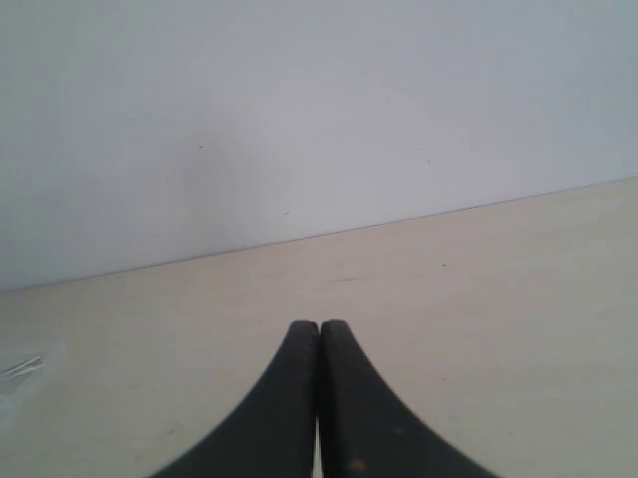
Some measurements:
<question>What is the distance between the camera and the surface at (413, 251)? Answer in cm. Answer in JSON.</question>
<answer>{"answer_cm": 64.0}</answer>
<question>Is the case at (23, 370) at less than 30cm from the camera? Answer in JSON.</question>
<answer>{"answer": false}</answer>
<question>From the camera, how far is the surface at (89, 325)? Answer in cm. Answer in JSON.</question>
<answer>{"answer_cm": 64.3}</answer>
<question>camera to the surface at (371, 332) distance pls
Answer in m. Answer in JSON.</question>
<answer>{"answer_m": 0.499}</answer>
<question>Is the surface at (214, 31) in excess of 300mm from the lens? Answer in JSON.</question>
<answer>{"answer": true}</answer>
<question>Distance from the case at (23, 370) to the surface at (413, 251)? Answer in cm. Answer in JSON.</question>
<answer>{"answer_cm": 48.9}</answer>
